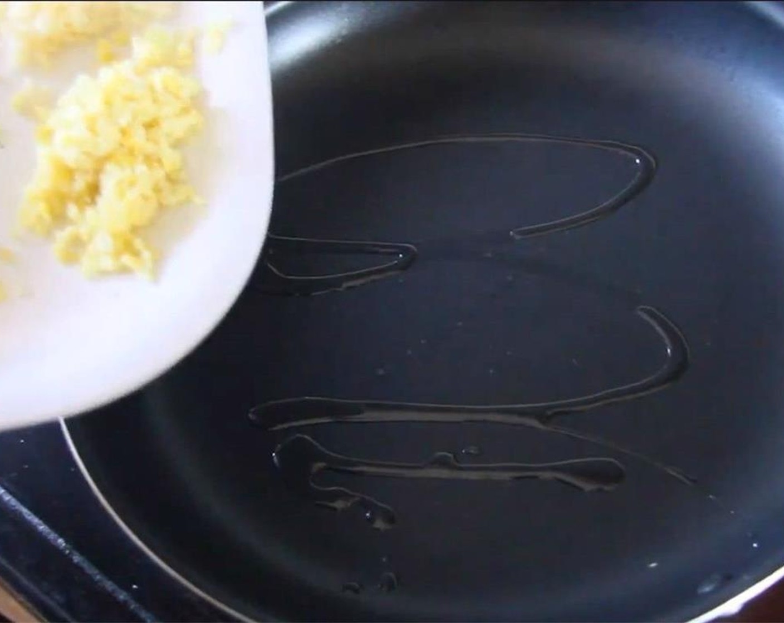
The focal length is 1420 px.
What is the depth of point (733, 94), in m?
0.388
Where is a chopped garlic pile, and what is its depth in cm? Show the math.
Pixel: (116, 156)
Opposite edges: (71, 262), (168, 31)
Span in pixels = √((168 - 71)² + (262 - 31)²) = 251 px
Real span ≈ 5.5 cm
Distance = focal length · real span / span in pixels = 1420 · 5.5 / 251 = 31.1 cm
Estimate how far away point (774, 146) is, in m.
0.379
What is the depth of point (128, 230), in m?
0.315
